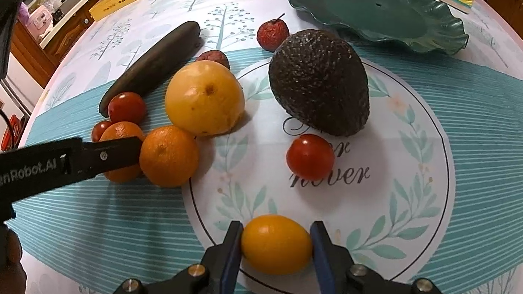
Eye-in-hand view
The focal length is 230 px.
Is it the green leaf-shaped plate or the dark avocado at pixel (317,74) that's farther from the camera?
The green leaf-shaped plate.
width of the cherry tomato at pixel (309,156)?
0.026 metres.
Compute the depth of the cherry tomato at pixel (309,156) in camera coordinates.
0.122 metres.
